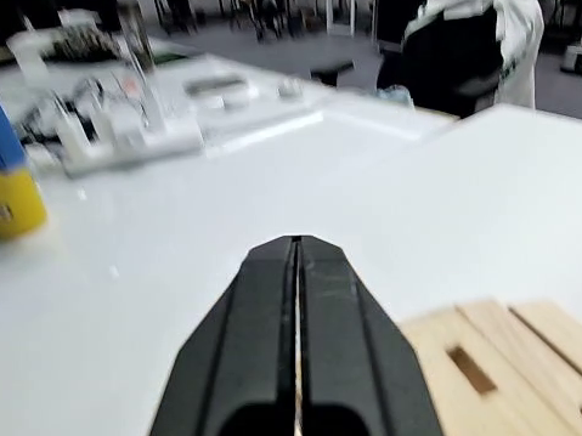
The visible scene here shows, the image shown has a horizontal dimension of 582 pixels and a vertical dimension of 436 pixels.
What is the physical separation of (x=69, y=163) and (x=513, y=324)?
2.064 ft

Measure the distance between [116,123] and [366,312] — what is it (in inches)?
24.83

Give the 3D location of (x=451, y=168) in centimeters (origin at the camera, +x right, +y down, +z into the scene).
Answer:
(22.4, -6.9, 51.4)

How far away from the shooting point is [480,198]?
1.443 ft

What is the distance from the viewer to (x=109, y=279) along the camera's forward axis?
0.369 m

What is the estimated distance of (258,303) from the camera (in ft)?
0.228

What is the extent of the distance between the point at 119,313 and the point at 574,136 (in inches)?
26.15

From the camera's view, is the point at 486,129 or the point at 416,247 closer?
the point at 416,247

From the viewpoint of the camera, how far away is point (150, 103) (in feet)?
2.088

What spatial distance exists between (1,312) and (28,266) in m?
0.071

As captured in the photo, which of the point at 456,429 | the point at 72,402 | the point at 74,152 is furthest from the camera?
the point at 74,152

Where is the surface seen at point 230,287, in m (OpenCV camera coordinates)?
(-0.012, 0.014, 0.074)

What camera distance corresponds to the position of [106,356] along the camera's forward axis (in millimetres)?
289

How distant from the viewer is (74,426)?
243 mm

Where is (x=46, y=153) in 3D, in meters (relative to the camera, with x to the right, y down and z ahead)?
(-0.416, -0.110, 0.631)

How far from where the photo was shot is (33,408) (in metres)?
0.256

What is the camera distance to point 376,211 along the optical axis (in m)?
0.437

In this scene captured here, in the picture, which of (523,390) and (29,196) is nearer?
(523,390)

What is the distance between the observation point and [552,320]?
26.0 cm

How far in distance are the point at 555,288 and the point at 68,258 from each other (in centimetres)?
48.1

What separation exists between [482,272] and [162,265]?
1.025ft

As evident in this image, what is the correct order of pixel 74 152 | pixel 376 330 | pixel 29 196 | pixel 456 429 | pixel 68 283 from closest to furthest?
1. pixel 376 330
2. pixel 456 429
3. pixel 68 283
4. pixel 29 196
5. pixel 74 152

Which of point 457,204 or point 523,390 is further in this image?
point 457,204
